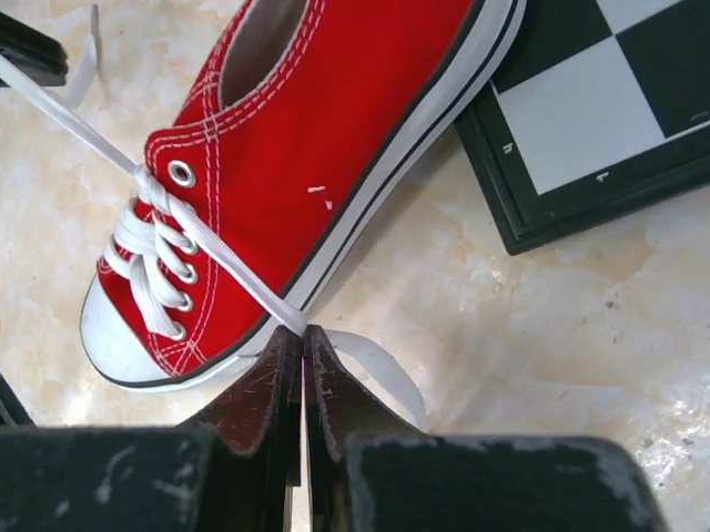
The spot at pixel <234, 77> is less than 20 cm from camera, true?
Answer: yes
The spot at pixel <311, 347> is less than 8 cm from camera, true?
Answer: no
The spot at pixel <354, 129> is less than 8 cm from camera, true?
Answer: no
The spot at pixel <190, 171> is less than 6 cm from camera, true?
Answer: no
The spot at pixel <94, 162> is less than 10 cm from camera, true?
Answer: no
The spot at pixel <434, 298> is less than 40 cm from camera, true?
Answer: yes
